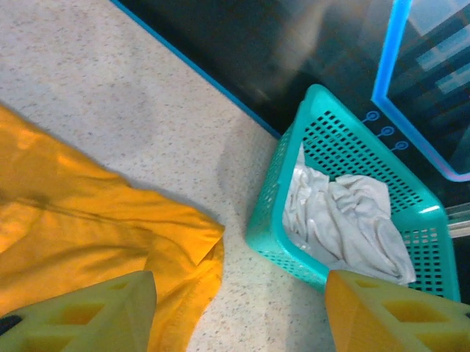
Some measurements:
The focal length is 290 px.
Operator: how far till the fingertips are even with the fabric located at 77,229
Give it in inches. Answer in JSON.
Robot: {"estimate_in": 5.7}
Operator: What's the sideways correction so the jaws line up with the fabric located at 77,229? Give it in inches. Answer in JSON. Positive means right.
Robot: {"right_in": -5.8}
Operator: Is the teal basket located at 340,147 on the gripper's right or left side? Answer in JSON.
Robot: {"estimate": "right"}
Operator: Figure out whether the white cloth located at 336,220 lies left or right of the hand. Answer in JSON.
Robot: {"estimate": "right"}
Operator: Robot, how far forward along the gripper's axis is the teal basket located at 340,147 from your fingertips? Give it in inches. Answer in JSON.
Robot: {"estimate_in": 14.7}
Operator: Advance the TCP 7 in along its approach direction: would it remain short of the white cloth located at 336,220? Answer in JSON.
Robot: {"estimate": true}
